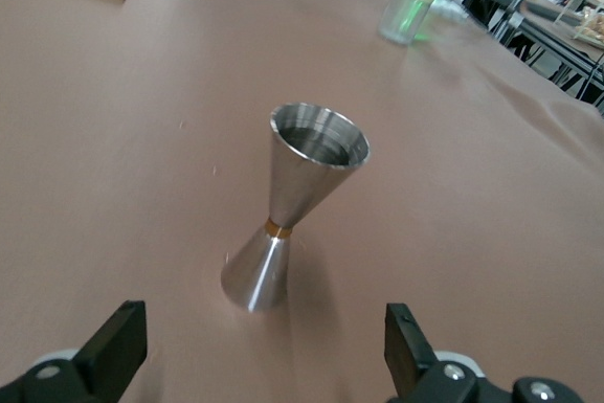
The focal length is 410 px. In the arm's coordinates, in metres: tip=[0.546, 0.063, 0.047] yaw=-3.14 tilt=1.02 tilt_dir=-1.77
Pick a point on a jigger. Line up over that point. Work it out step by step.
Jigger: at (296, 205)
Spot straight below the gripper: (236, 374)
Gap right in the image ≈ 0.008 m
Gap up in the image ≈ 0.049 m
Image right, in the arm's axes = (cos(yaw), sin(yaw)) = (cos(-3.14), sin(-3.14)) = (-1.000, -0.002)
Image up, in the arm's axes = (-sin(yaw), cos(yaw)) = (0.002, -1.000)
Move = gap right · image right + gap up · image up = 0.008 · (-1.000, -0.002) + 0.049 · (0.002, -1.000) = (-0.008, -0.049) m
Goal = tip + move = (0.546, 0.063) + (-0.008, -0.049) = (0.538, 0.014) m
Length of the move = √((-0.008)² + (-0.049)²) = 0.050 m
Lined up already (within 0.02 m)? 0.050 ≥ 0.02, so no
